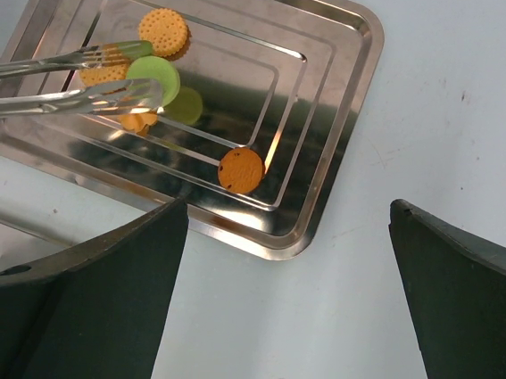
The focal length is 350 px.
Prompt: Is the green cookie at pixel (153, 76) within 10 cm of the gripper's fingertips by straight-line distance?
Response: no

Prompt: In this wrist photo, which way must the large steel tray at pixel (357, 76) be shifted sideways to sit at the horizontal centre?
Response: left

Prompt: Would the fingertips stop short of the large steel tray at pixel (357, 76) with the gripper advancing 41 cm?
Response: no

